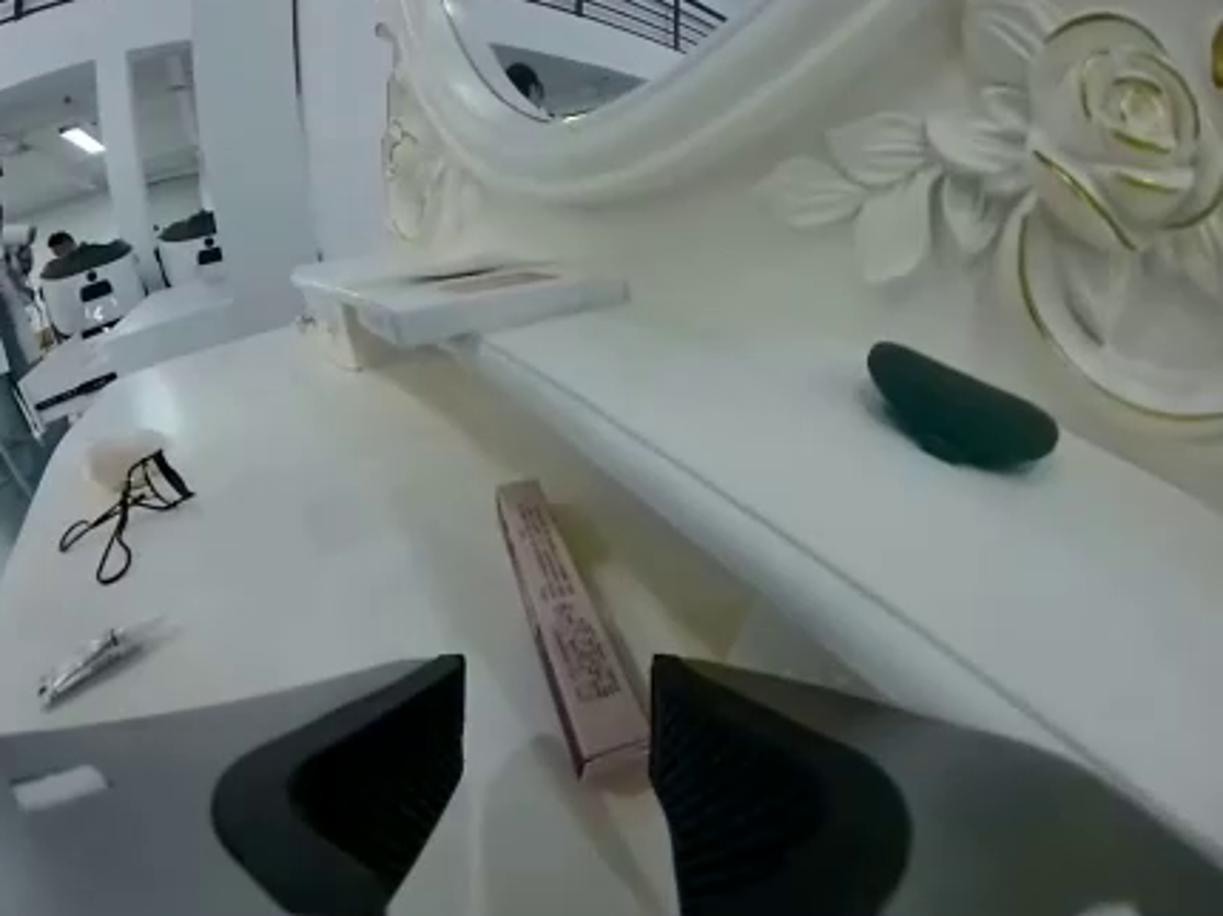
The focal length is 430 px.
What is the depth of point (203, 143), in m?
0.72
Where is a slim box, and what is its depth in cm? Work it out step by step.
Pixel: (570, 618)
Endpoints: (536, 637), (603, 615)
Apparent size = √((603 − 536)² + (637 − 615)²) = 71 px
Real size ≈ 2.3 cm
Distance = focal length × real size / apparent size = 430 × 2.3 / 71 = 13.9 cm
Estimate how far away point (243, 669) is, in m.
0.13
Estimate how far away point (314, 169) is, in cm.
87.2
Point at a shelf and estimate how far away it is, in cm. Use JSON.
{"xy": [792, 499], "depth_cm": 7.7}
